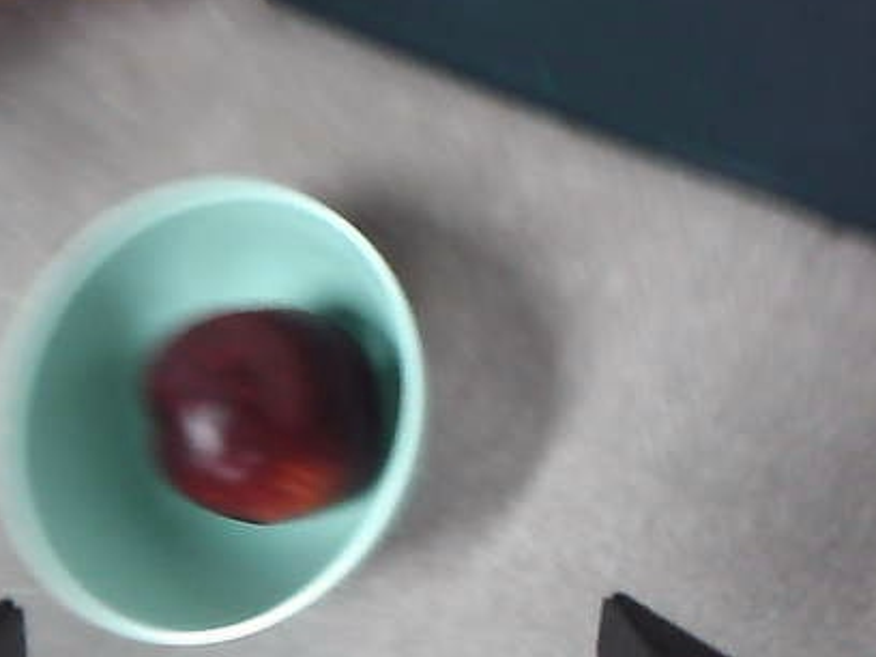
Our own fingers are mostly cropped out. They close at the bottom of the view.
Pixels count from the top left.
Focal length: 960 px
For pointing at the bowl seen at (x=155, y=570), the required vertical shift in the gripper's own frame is down.
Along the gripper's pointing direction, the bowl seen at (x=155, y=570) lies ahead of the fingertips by 12.6 cm.
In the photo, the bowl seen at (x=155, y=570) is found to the left of the gripper.
